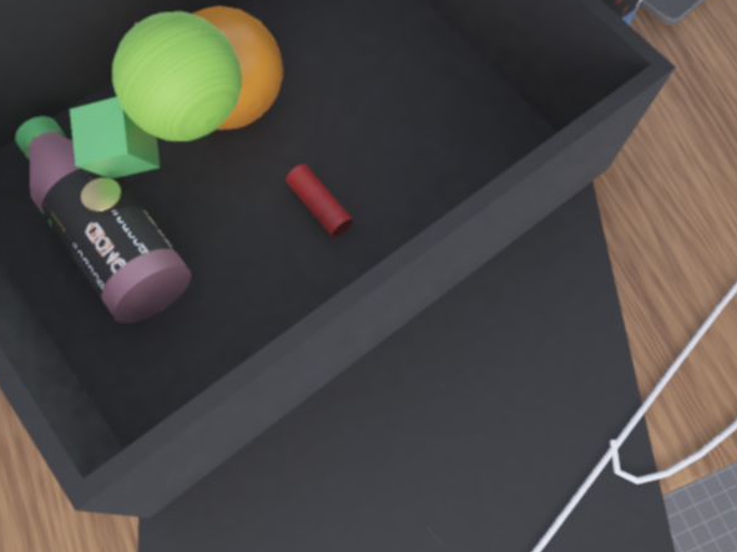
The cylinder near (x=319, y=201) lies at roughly 0.489m from the camera.
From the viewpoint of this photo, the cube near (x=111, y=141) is 0.424m away.
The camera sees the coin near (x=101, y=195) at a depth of 0.445m.
